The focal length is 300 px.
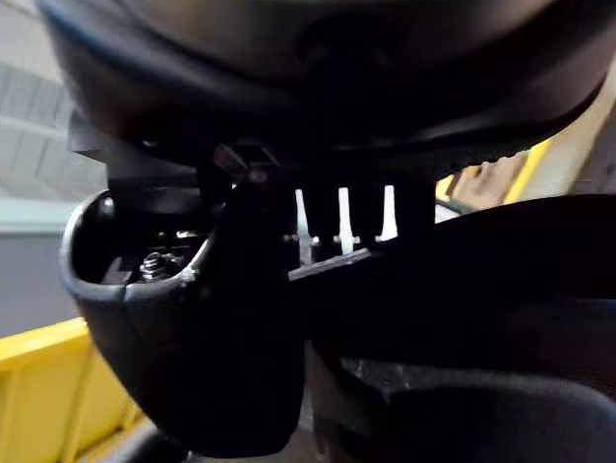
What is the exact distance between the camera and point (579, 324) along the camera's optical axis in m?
0.093

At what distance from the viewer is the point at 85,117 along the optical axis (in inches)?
2.62

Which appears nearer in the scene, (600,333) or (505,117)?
(505,117)

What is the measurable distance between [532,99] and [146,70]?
0.250 ft

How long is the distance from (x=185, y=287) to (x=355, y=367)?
69mm

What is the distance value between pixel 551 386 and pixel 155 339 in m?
0.121

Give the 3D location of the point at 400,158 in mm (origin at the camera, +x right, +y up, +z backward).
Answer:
(23, 18, -74)

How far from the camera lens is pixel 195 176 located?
0.238ft

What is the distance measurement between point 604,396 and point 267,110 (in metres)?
0.136

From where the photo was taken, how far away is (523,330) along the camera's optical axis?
4.03 inches

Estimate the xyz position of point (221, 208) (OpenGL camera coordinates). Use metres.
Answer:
(-0.022, 0.006, -0.076)

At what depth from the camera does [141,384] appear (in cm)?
7.5

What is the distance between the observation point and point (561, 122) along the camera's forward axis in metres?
0.068

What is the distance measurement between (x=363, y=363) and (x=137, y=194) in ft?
0.286

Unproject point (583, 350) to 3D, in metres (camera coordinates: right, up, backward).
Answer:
(0.084, -0.036, -0.089)

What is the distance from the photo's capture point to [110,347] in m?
0.069

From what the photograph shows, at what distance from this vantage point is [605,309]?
3.66 inches

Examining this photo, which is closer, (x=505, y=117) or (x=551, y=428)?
(x=505, y=117)

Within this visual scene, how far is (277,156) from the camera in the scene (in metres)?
0.069

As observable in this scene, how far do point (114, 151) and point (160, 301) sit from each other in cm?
3.8

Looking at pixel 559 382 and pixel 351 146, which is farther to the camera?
pixel 559 382
